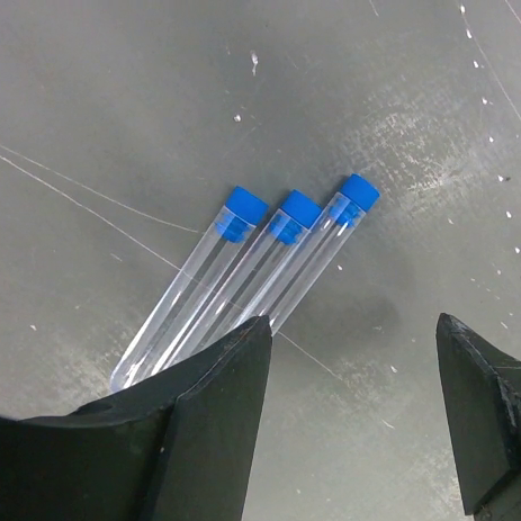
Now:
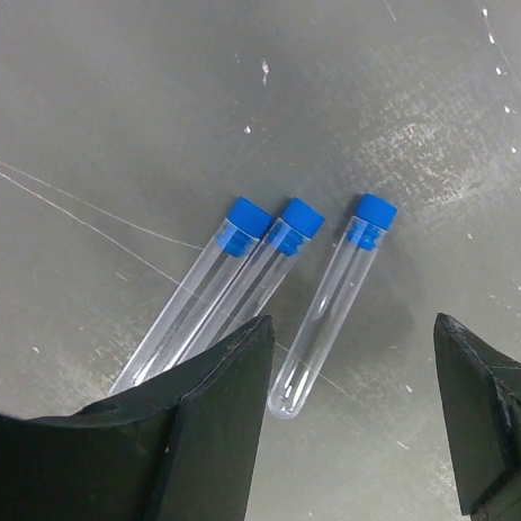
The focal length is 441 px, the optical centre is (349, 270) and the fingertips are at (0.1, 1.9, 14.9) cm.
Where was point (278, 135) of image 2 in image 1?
[267, 123]
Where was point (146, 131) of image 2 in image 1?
[142, 118]
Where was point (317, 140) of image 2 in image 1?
[304, 128]
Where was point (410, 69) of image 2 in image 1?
[392, 62]
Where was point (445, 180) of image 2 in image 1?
[426, 167]
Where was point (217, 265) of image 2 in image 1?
[216, 250]
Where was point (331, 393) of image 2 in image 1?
[318, 373]
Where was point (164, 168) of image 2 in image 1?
[159, 154]
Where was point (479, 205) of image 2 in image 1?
[459, 191]
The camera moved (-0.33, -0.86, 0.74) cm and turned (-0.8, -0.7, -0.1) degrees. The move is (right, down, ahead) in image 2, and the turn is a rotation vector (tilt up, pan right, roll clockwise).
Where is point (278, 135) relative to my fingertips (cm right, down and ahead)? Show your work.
In image 1: (267, 123)
Lens distortion: small
Corrected for the turn = (267, 123) rotated by (0.8, 0.7, 0.1) degrees = (272, 116)
Shift in y = 116 - 135 = -19 px
Pixels from centre = 116 - 270 = -154 px
Depth = (focal length * move down - pixels from centre * move ahead) / shift = (441 * (-0.86) - (-154) * 0.74) / (-19) = (-379.26 - (-113.96)) / (-19) = -265.3 / (-19) = 14.0 cm
Right of the camera = (x - centre x) * depth / focal length = (278 - 349) * 14.0 / 441 = -2.3 cm
Down from the camera = (y - centre y) * depth / focal length = (135 - 270) * 14.0 / 441 = -4.3 cm
From the fingertips = (right, down, depth) - fingertips = (-2.3, -4.3, 14.0) - (0.1, 1.9, 14.9) = (-2.4, -6.2, -0.9) cm
Between the fingers? no
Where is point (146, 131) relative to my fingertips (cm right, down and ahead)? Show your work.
In image 1: (142, 118)
Lens distortion: small
Corrected for the turn = (142, 118) rotated by (0.8, 0.7, 0.1) degrees = (148, 112)
Shift in y = 112 - 131 = -19 px
Pixels from centre = 112 - 270 = -158 px
Depth = (focal length * move down - pixels from centre * move ahead) / shift = (441 * (-0.86) - (-158) * 0.74) / (-19) = (-379.26 - (-116.92)) / (-19) = -262.34 / (-19) = 13.8 cm
Right of the camera = (x - centre x) * depth / focal length = (146 - 349) * 13.8 / 441 = -6.4 cm
Down from the camera = (y - centre y) * depth / focal length = (131 - 270) * 13.8 / 441 = -4.3 cm
From the fingertips = (right, down, depth) - fingertips = (-6.4, -4.3, 13.8) - (0.1, 1.9, 14.9) = (-6.5, -6.2, -1.1) cm
Between the fingers? no
